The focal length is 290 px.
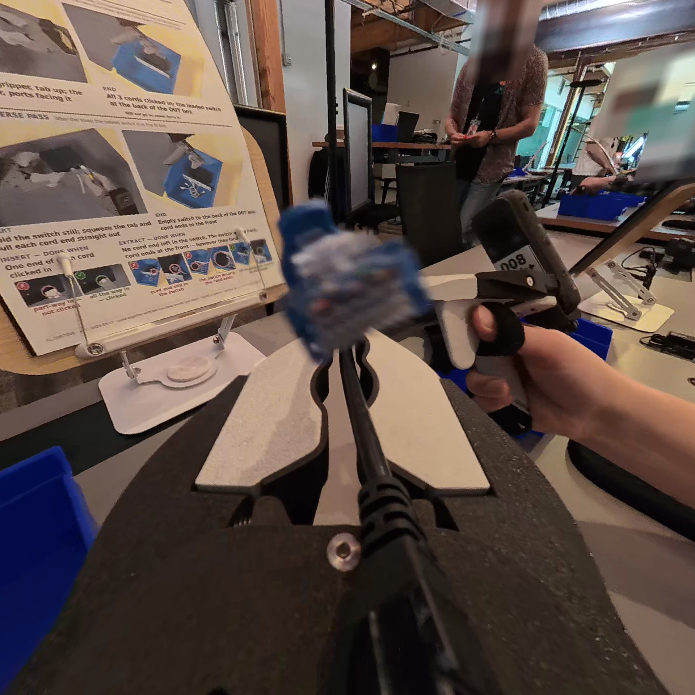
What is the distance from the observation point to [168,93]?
330mm

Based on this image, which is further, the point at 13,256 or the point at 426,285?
the point at 13,256

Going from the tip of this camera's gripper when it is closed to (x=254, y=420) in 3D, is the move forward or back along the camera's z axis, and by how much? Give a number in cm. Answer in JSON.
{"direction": "back", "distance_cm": 6.6}

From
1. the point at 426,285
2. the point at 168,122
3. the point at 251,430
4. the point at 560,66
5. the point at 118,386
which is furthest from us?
the point at 560,66

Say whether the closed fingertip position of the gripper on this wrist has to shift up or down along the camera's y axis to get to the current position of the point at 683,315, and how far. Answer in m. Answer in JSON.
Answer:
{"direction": "up", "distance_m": 0.078}

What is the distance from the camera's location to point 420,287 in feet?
0.488

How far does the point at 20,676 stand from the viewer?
40mm

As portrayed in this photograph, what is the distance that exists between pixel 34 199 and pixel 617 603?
2.023ft

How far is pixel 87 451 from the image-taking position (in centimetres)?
35.1

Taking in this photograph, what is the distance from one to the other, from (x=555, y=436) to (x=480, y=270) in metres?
0.780

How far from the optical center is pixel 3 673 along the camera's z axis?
20.1 centimetres

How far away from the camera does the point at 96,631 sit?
0.133 ft

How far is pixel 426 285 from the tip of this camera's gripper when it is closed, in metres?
0.064

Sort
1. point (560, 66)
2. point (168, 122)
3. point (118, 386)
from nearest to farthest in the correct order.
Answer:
point (168, 122)
point (118, 386)
point (560, 66)

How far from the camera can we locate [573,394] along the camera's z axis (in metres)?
0.202

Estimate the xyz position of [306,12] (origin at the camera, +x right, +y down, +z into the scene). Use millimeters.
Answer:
(-582, -4751, 4131)

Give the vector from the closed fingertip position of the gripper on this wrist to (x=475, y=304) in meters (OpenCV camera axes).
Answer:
(0.084, -0.020, 0.045)

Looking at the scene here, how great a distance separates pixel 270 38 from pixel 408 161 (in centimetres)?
143.7

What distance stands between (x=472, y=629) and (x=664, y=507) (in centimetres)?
41.0

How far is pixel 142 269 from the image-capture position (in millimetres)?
321

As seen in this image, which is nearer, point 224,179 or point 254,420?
point 254,420

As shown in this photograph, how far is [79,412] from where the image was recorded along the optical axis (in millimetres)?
402

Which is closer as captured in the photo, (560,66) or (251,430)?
(251,430)

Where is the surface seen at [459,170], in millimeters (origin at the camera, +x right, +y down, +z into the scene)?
(837, -1321, 2178)

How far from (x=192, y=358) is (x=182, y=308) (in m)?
0.174

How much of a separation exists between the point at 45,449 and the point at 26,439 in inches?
1.49

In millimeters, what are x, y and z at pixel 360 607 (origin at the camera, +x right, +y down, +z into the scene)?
(2, 39, 43)
